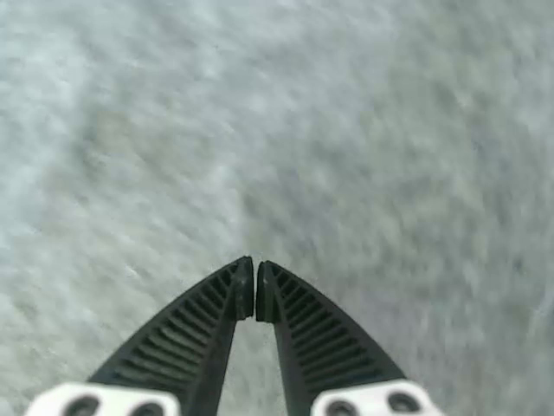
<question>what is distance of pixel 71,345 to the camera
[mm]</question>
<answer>I'd estimate 137 mm.</answer>
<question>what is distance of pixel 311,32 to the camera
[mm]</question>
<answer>I'd estimate 119 mm.</answer>
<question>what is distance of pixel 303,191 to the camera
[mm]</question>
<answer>I'd estimate 129 mm.</answer>
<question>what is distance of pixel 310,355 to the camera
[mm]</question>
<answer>I'd estimate 88 mm.</answer>
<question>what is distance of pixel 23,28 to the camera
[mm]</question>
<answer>I'd estimate 117 mm.</answer>
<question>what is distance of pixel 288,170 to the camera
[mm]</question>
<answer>I'd estimate 128 mm.</answer>
